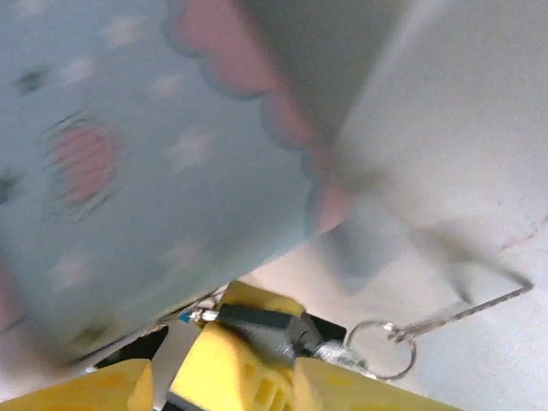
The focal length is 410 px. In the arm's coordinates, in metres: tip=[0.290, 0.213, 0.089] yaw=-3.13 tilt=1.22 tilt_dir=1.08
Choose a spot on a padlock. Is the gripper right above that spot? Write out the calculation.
Padlock: pixel (253, 318)
Spot straight below the gripper: (478, 176)
Gap right in the picture ~ -0.003 m
Gap up in the picture ~ -0.046 m
Picture right, in the arm's axes = (cos(yaw), sin(yaw)) = (cos(-3.13), sin(-3.13)) = (-1.000, -0.012)
Picture up, in the arm's axes = (-sin(yaw), cos(yaw)) = (0.012, -1.000)
Move = gap right * picture right + gap up * picture up = -0.003 * (-1.000, -0.012) + (-0.046) * (0.012, -1.000) = (0.002, 0.046) m
New position = tip + move = (0.290, 0.213) + (0.002, 0.046) = (0.292, 0.259) m
Distance to move = sqrt(0.002**2 + 0.046**2) = 0.046 m
Lined up (within 0.02 m)? 0.046 >= 0.02, so no
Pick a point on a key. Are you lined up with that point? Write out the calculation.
Key: pixel (471, 308)
Spot straight below the gripper: (478, 176)
Gap right in the picture ~ 0.043 m
Gap up in the picture ~ -0.052 m
Picture right, in the arm's axes = (cos(yaw), sin(yaw)) = (cos(-3.13), sin(-3.13)) = (-1.000, -0.012)
Picture up, in the arm's axes = (-sin(yaw), cos(yaw)) = (0.012, -1.000)
Move = gap right * picture right + gap up * picture up = 0.043 * (-1.000, -0.012) + (-0.052) * (0.012, -1.000) = (-0.044, 0.051) m
New position = tip + move = (0.290, 0.213) + (-0.044, 0.051) = (0.246, 0.264) m
Distance to move = sqrt((-0.044)**2 + 0.051**2) = 0.067 m
Lined up (within 0.02 m)? 0.067 >= 0.02, so no
